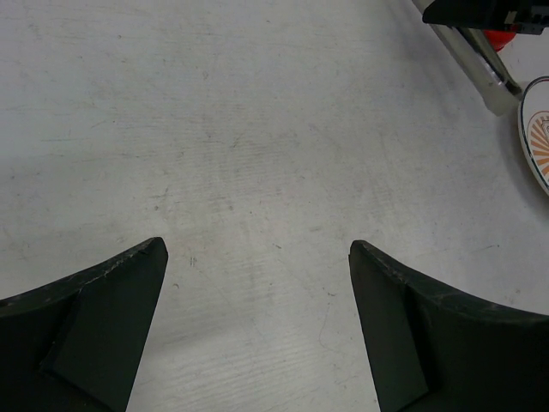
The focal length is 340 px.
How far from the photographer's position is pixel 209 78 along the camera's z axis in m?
0.28

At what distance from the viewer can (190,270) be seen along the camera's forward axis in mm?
234

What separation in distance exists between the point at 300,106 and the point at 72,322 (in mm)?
265

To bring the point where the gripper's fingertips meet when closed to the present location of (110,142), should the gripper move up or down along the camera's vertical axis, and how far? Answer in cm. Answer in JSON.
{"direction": "up", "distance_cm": 6.4}

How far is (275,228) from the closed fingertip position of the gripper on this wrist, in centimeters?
11.6

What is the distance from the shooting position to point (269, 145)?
28.2 cm

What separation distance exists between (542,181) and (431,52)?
0.624ft

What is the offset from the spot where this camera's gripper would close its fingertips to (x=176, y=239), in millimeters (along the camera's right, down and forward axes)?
(-59, 4, 87)

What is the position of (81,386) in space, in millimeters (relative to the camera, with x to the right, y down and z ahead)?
(-48, 45, 85)

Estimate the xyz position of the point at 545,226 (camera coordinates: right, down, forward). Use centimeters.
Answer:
(32.1, 2.0, 38.6)

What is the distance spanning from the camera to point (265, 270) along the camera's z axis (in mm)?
253

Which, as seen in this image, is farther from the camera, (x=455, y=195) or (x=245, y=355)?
(x=455, y=195)

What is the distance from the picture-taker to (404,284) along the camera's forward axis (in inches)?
3.59

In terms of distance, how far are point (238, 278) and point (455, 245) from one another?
0.732ft

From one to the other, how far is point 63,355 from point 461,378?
86 millimetres

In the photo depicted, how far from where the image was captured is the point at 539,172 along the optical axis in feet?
1.20

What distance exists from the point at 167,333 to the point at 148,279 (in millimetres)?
107

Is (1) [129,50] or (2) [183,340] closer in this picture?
(2) [183,340]

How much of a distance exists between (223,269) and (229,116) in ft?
0.40

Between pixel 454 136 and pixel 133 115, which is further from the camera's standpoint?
pixel 454 136

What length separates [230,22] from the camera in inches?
11.77

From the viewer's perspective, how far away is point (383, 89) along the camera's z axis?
34.7cm

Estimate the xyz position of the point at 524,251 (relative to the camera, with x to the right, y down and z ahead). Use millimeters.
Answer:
(280, 46, 363)

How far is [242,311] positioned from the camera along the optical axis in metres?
0.24

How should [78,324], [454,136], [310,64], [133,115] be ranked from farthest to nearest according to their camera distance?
[454,136]
[310,64]
[133,115]
[78,324]

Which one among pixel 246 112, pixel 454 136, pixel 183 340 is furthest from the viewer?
pixel 454 136

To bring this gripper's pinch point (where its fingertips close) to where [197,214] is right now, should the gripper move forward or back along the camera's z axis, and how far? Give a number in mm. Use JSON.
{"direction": "forward", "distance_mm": 96}
